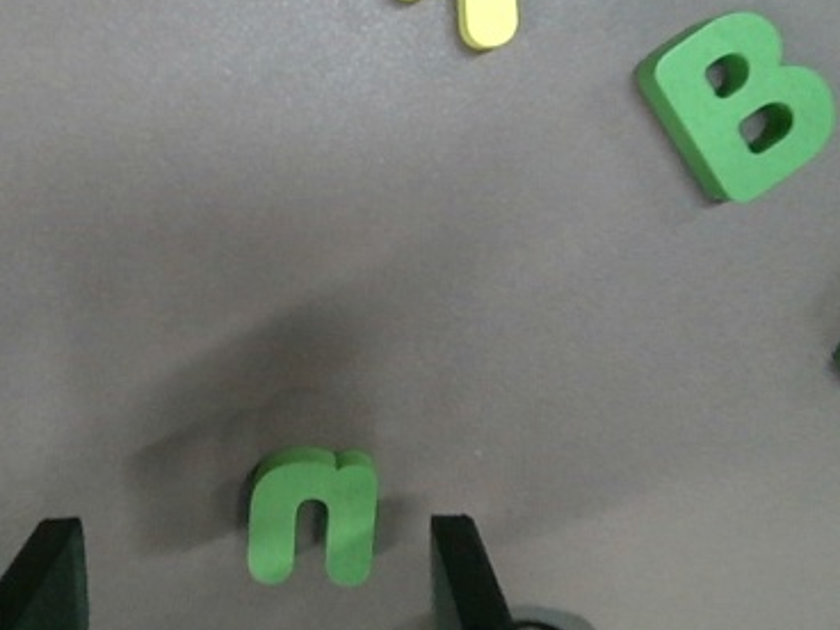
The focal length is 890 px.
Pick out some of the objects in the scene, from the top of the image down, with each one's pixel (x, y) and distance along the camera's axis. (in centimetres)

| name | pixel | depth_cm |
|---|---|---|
| green foam piece | [742, 119] | 16.0 |
| green foam piece | [345, 485] | 16.1 |

